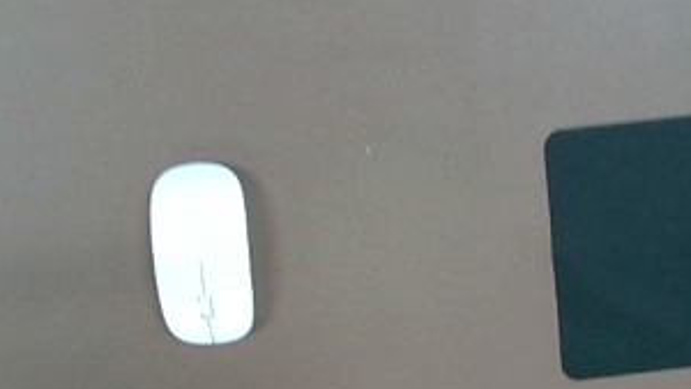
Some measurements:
the white mouse physical width:
5.7 cm.
